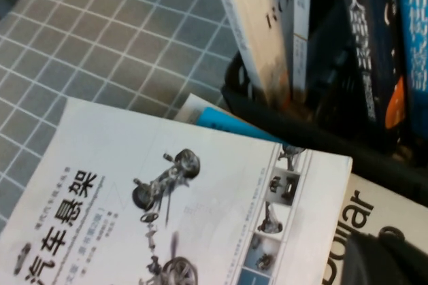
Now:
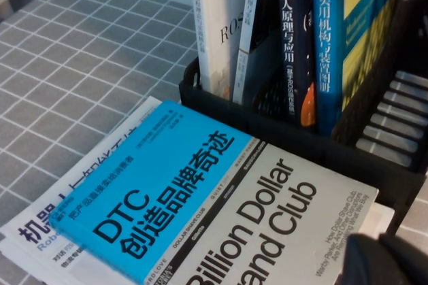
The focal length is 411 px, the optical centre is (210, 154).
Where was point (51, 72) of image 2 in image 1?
[85, 54]
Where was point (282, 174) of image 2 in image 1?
[359, 214]
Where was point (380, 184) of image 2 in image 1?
out of view
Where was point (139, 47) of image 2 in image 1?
[176, 4]
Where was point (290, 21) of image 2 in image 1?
[363, 23]
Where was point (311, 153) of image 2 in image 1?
[400, 182]
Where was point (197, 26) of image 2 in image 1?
[232, 21]
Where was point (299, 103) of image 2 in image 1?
[381, 108]
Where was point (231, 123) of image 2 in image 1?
[290, 135]
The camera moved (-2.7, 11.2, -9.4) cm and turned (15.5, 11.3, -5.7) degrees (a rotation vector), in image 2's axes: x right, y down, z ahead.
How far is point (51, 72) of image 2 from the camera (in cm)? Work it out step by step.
Match in image 1: (85, 54)
Lens distortion: small
Without the rotation = (85, 54) rotated by (-15.5, -11.3, 5.7) degrees = (1, 147)
Disparity in y = 147 - 72 = 75 px
Pixels from centre = 147 - 154 = -7 px
Depth = (focal length * move down - pixels from centre * move ahead) / disparity = (411 * 11.2 - (-7) * (-9.4)) / 75 = (4603.2 - 65.8) / 75 = 4537.4 / 75 = 60.5 cm
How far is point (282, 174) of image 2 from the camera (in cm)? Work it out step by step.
Match in image 1: (359, 214)
Lens distortion: small
Without the rotation = (359, 214) rotated by (-15.5, -11.3, 5.7) degrees = (268, 341)
Disparity in y = 341 - 174 = 167 px
Pixels from centre = 341 - 154 = 187 px
Depth = (focal length * move down - pixels from centre * move ahead) / disparity = (411 * 11.2 - 187 * (-9.4)) / 167 = (4603.2 - (-1757.8)) / 167 = 6361 / 167 = 38.1 cm
